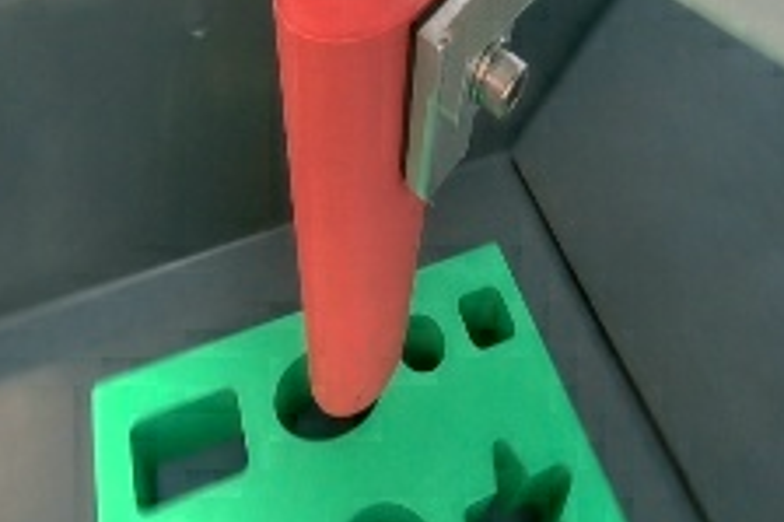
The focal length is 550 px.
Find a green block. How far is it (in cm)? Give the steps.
Position in the image: (477, 436)
Opposite edges: (96, 455), (593, 455)
Size in pixels = 593 - 96 = 497 px
True size ≈ 23.9 cm
Distance from the camera = focal length * true size / size in pixels = 550 * 23.9 / 497 = 26.4 cm
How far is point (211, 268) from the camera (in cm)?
36.6
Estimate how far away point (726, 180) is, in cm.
31.1
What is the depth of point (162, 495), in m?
0.294
